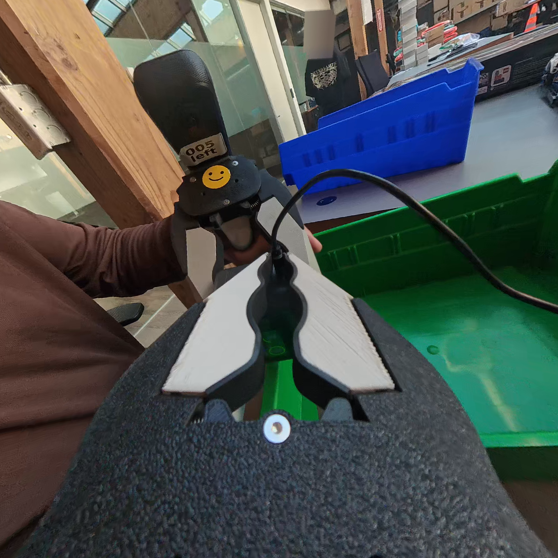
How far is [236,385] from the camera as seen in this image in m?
0.067

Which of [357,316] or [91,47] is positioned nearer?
[357,316]

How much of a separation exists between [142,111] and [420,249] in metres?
0.696

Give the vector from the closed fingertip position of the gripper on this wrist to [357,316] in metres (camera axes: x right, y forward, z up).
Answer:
(0.030, -0.065, -0.028)

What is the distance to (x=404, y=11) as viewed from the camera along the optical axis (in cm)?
269.4

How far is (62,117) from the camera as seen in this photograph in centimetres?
48.0

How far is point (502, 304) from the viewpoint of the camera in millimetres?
219

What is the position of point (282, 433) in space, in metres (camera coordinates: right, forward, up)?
(0.001, 0.052, -0.034)

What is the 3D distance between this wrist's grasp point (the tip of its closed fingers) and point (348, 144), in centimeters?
31.8

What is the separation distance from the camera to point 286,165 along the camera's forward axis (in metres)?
0.438

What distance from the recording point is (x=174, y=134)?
0.533 ft

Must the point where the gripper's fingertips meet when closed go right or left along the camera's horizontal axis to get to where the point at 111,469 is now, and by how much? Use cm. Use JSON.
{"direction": "left", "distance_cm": 3.4}

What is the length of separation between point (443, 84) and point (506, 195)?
0.603 ft

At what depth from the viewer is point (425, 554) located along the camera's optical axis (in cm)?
3.7

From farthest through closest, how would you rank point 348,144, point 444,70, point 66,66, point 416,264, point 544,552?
1. point 66,66
2. point 444,70
3. point 348,144
4. point 416,264
5. point 544,552

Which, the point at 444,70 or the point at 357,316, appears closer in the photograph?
the point at 357,316

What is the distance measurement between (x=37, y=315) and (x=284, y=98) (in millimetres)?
5167

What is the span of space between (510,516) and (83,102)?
2.369ft

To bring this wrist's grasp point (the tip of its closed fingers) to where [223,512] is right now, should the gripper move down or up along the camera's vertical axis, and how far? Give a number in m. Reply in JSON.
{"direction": "down", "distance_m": 0.054}

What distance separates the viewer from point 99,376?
0.984 feet

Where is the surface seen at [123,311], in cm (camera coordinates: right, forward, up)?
(-38.7, 58.1, -8.1)

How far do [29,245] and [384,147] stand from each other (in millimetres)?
495

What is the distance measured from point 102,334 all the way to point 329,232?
335 millimetres

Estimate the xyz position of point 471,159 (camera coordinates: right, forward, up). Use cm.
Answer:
(27.3, 33.2, 17.0)

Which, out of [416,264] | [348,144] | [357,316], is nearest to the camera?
[357,316]

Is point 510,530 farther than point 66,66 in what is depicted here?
No

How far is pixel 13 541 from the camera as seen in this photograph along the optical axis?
0.204m
